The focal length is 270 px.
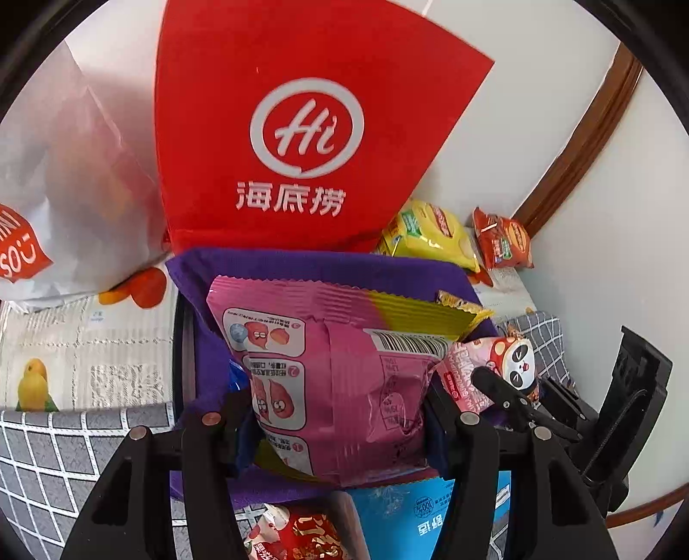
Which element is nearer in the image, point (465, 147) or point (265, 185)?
point (265, 185)

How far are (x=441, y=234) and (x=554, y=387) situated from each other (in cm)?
25.7

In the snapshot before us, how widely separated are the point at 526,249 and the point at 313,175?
0.51 m

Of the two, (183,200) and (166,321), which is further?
(166,321)

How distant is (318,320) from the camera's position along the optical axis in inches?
3.36

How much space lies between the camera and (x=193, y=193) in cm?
18.0

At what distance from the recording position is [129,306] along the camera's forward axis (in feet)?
0.65

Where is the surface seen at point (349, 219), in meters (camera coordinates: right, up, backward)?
(0.009, 0.078, -0.250)

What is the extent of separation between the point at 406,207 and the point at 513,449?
1.089ft

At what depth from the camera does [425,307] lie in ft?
0.32

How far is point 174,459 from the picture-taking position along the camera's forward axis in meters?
0.06

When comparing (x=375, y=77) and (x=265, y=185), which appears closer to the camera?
(x=375, y=77)

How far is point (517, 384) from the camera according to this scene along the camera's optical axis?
169mm

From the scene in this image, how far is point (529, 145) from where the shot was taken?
35.6cm

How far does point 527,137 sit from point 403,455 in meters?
0.56

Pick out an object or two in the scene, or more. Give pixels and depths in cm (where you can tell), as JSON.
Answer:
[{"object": "purple cloth-lined tray", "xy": [310, 267], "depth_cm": 26.4}, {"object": "white plastic bag", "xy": [65, 194]}]

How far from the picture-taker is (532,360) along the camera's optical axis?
16.8cm

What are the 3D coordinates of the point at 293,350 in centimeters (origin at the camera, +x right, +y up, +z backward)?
(-1.4, -1.5, -7.9)
